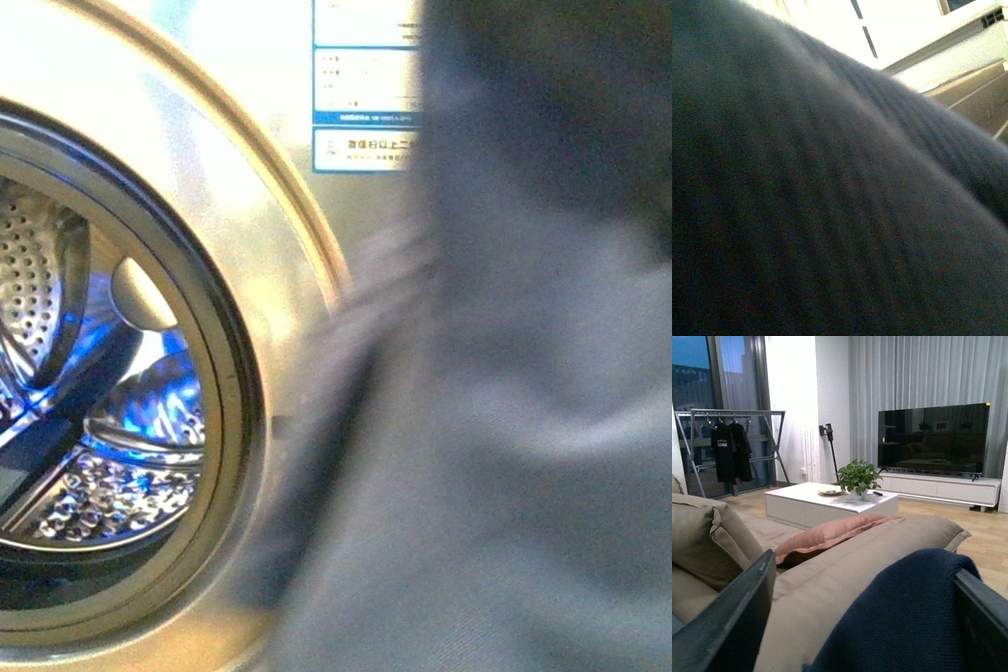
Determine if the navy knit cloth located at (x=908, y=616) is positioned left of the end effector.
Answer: no
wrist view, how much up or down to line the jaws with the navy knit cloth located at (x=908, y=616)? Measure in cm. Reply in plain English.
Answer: The navy knit cloth located at (x=908, y=616) is 0.7 cm down.
